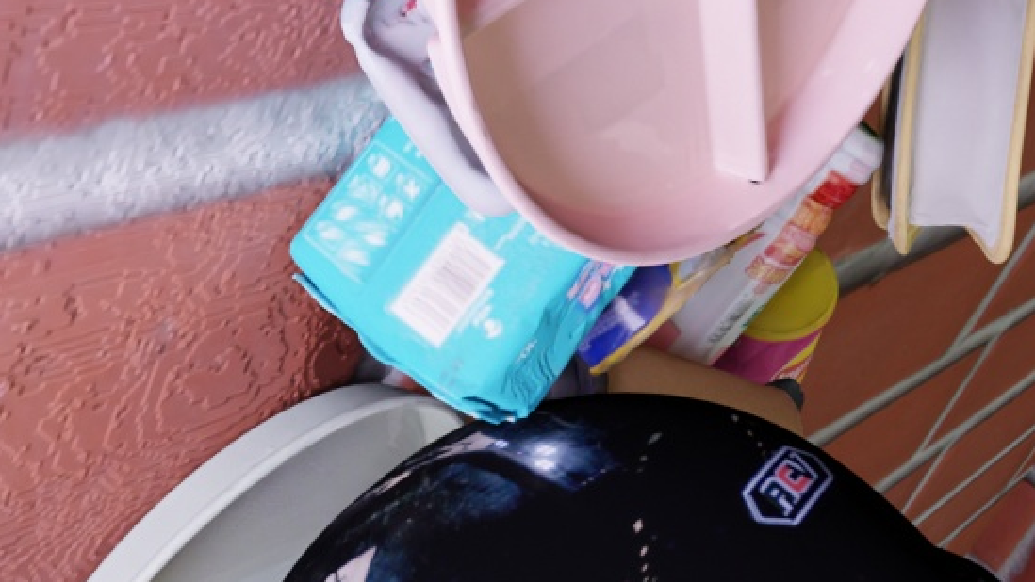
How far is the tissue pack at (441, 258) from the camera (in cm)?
55.8
